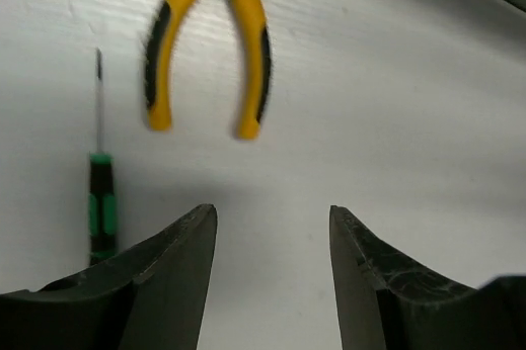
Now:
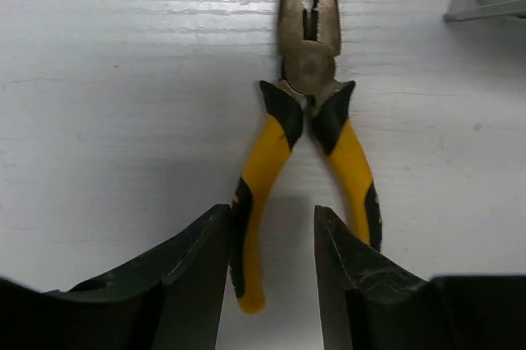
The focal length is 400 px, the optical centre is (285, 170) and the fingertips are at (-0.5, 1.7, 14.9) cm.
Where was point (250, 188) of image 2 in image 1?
[170, 7]
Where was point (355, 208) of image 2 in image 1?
[251, 43]
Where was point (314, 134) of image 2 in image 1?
out of view
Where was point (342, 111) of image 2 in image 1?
out of view
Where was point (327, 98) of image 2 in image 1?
out of view
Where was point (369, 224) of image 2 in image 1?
[262, 57]
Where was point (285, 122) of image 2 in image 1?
out of view
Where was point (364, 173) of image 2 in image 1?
[259, 13]
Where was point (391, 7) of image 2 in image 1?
out of view
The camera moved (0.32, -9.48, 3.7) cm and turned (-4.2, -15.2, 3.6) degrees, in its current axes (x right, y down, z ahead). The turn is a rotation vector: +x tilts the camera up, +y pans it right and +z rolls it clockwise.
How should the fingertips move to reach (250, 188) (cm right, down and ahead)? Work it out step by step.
Same point in image 1: (170, 7)
Lens distortion: small
With the camera's turn undone = (170, 7) rotated by (4.2, 15.2, -3.6) degrees = (267, -16)
Parallax in y = -16 - 188 = -204 px
Pixels from centre = -16 - 170 = -186 px
Depth = (focal length × move down - pixels from centre × move ahead) / parallax = (400 × (-9.48) - (-186) × 3.7) / (-204) = (-3792 - (-688.2)) / (-204) = -3103.8 / (-204) = 15.2 cm
Right of the camera = (x - centre x) × depth / focal length = (250 - 285) × 15.2 / 400 = -1.3 cm
Down from the camera = (y - centre y) × depth / focal length = (188 - 170) × 15.2 / 400 = 0.7 cm
From the fingertips = (right, down, depth) - fingertips = (-1.3, 0.7, 15.2) - (-0.5, 1.7, 14.9) = (-0.8, -1.0, 0.3) cm
Between the fingers? maybe
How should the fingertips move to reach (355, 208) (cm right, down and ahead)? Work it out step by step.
Same point in image 1: (251, 43)
Lens distortion: small
With the camera's turn undone = (251, 43) rotated by (4.2, 15.2, -3.6) degrees = (349, 7)
Parallax in y = 7 - 208 = -201 px
Pixels from centre = 7 - 170 = -163 px
Depth = (focal length × move down - pixels from centre × move ahead) / parallax = (400 × (-9.48) - (-163) × 3.7) / (-201) = (-3792 - (-603.1)) / (-201) = -3188.9 / (-201) = 15.9 cm
Right of the camera = (x - centre x) × depth / focal length = (355 - 285) × 15.9 / 400 = 2.8 cm
Down from the camera = (y - centre y) × depth / focal length = (208 - 170) × 15.9 / 400 = 1.5 cm
From the fingertips = (right, down, depth) - fingertips = (2.8, 1.5, 15.9) - (-0.5, 1.7, 14.9) = (3.3, -0.2, 1.0) cm
Between the fingers? maybe
